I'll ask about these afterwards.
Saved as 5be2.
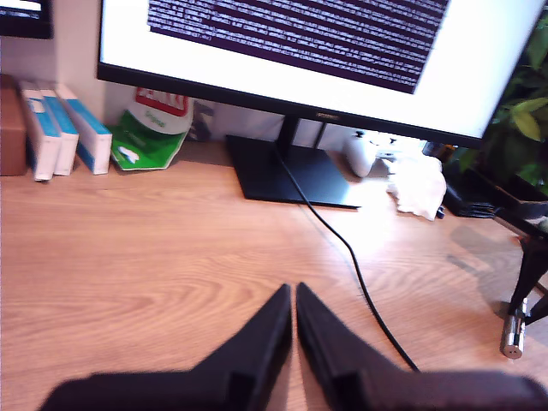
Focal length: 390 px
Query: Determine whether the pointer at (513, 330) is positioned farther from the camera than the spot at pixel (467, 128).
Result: No
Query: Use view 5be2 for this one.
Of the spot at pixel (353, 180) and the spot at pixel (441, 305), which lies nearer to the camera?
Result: The spot at pixel (441, 305)
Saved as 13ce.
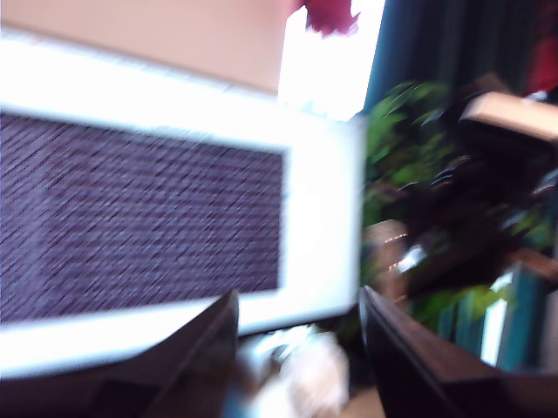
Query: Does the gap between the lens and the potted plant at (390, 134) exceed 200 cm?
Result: No
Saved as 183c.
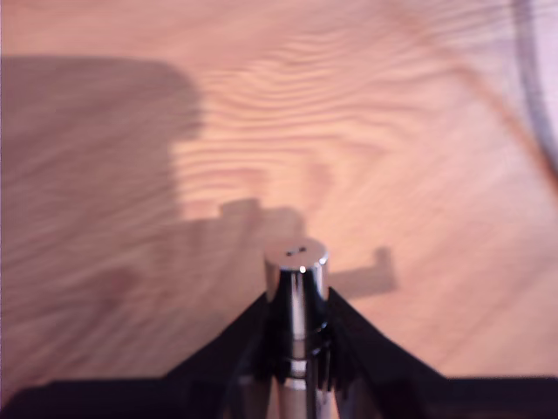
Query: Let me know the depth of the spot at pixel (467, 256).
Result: 19.3 cm
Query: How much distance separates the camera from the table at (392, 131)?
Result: 18.9 cm
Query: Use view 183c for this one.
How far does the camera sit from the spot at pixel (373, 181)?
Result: 18.3 cm
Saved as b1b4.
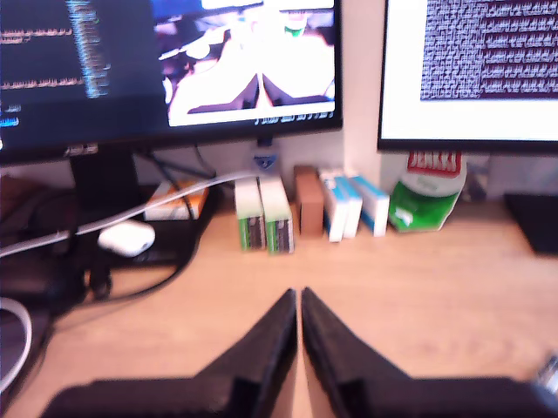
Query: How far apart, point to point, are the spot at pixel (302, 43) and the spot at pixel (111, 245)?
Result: 32.2 cm
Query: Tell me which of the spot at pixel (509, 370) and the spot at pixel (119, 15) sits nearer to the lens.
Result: The spot at pixel (509, 370)
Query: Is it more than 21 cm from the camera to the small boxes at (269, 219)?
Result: Yes
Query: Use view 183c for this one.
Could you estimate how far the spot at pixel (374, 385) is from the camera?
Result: 7.6 cm
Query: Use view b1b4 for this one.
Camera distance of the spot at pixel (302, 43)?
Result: 46.5 cm
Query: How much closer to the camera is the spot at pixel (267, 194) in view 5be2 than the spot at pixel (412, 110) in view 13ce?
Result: 37.4 cm
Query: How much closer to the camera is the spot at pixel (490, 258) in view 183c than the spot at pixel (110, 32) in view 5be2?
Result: 20.0 cm
